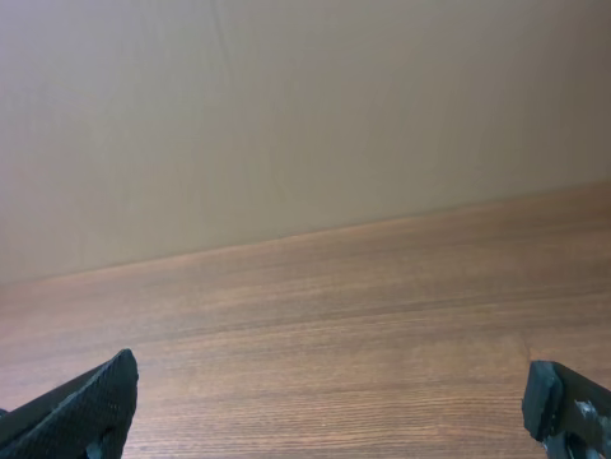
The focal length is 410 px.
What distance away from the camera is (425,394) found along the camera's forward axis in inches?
12.31

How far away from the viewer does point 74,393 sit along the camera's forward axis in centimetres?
7.7

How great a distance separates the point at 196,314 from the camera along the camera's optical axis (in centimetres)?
52.2

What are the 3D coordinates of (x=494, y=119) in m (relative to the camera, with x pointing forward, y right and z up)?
(0.533, 0.254, 0.148)

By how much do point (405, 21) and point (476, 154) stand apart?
0.659ft

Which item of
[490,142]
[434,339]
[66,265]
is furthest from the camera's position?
[66,265]

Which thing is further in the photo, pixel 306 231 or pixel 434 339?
pixel 306 231

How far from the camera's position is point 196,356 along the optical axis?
0.44m

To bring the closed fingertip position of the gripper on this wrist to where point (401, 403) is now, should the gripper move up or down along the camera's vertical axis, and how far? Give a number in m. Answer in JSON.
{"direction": "down", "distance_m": 0.099}

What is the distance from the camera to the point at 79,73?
2.027 ft

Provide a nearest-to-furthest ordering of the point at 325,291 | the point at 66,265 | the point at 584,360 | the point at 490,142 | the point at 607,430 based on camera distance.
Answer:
1. the point at 607,430
2. the point at 584,360
3. the point at 325,291
4. the point at 490,142
5. the point at 66,265

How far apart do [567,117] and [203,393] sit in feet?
1.78

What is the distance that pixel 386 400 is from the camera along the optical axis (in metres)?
0.32

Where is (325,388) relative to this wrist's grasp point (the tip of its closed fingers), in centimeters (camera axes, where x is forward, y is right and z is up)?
(25.5, 1.0, -10.0)

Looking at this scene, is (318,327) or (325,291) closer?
(318,327)

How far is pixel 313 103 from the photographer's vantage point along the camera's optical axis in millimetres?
571

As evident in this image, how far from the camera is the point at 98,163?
0.68 m

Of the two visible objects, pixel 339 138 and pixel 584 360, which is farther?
pixel 339 138

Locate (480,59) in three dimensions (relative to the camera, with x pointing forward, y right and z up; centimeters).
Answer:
(50.5, 22.3, 21.6)

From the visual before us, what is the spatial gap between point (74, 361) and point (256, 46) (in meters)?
0.45

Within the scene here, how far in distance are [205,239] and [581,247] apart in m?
0.54

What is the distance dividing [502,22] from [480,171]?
19.1cm

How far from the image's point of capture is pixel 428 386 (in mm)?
319

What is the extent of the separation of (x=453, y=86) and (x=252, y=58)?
270mm

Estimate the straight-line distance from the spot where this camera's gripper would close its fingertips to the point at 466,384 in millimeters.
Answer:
259

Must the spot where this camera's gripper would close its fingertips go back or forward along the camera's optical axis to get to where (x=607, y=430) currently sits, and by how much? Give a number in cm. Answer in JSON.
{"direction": "back", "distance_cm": 2.8}

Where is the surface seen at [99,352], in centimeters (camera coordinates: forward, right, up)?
(50.4, -24.1, -14.5)
